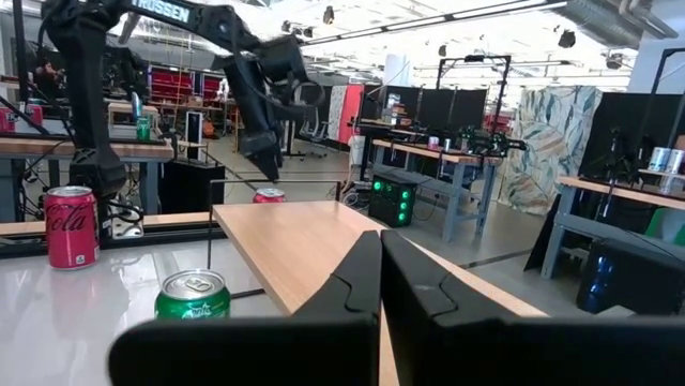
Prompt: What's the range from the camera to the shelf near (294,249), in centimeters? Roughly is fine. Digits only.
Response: 36

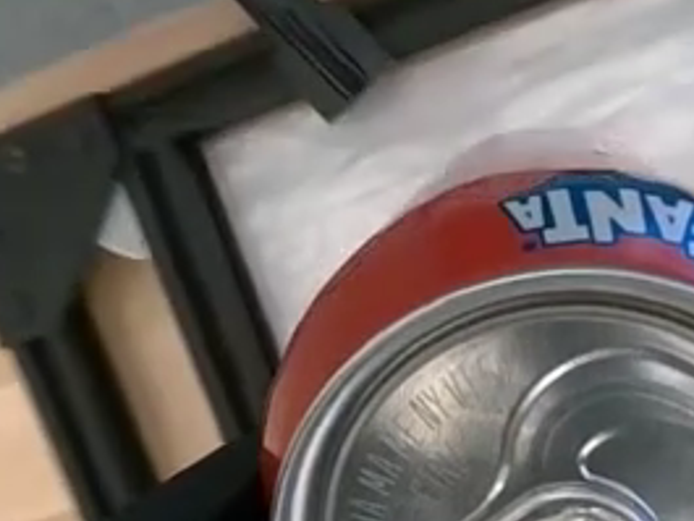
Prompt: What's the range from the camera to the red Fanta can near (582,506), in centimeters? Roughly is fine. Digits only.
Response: 7

